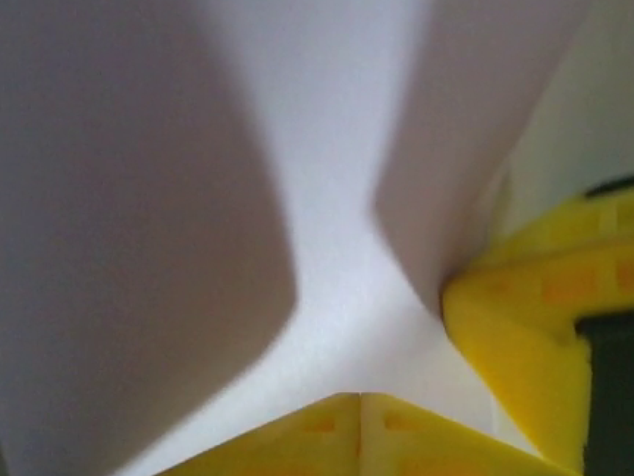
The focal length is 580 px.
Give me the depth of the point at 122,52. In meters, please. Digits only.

0.07

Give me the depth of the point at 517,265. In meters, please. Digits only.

0.11

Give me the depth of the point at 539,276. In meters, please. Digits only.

0.11

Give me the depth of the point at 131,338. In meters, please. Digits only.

0.08

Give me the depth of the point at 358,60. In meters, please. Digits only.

0.09

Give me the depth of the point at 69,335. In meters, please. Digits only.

0.08

